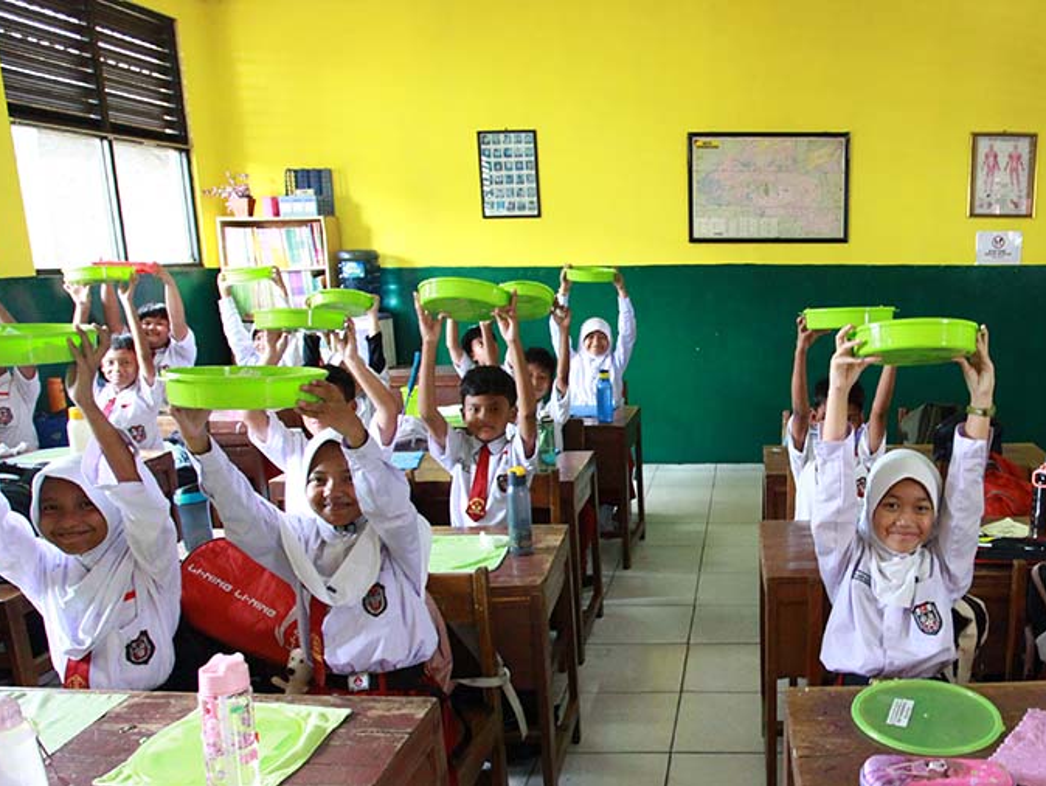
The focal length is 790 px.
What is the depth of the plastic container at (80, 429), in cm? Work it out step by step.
Endpoints: (74, 406), (83, 452)
Actual size ≈ 18.4 cm
Apparent size = sqrt((83 - 74)^2 + (452 - 406)^2) = 47 px
Depth = focal length * actual size / apparent size = 790 * 18.4 / 47 = 309.3 cm
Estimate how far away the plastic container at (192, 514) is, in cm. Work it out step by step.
Endpoints: (187, 487), (200, 545)
Actual size ≈ 17.1 cm
Apparent size = sqrt((200 - 187)^2 + (545 - 487)^2) = 59 px
Depth = focal length * actual size / apparent size = 790 * 17.1 / 59 = 229.0 cm
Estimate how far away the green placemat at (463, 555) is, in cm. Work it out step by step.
Endpoints: (430, 554), (508, 552)
Actual size ≈ 21.9 cm
Apparent size = sqrt((508 - 430)^2 + (554 - 552)^2) = 78 px
Depth = focal length * actual size / apparent size = 790 * 21.9 / 78 = 221.8 cm
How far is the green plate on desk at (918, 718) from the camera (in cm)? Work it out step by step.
Endpoints: (849, 712), (1004, 723)
Actual size ≈ 25.1 cm
Apparent size = sqrt((1004 - 849)^2 + (723 - 712)^2) = 155 px
Depth = focal length * actual size / apparent size = 790 * 25.1 / 155 = 127.9 cm
